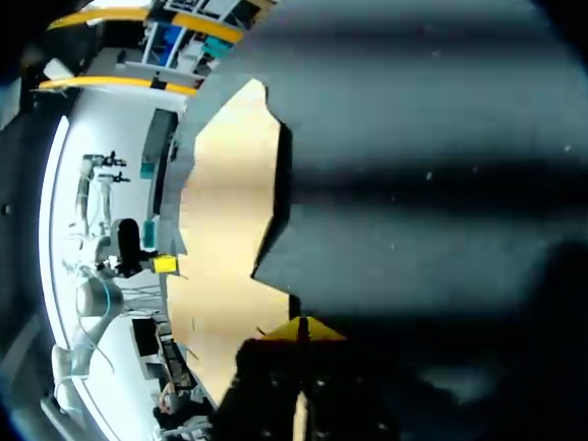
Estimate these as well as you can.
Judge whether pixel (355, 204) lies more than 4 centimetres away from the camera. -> yep
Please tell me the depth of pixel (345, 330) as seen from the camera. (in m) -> 0.087 metres
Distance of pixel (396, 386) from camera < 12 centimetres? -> yep
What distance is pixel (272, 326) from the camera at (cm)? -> 12.5 centimetres
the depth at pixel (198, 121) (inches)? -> 13.9 inches
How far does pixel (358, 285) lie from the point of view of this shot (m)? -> 0.086 metres
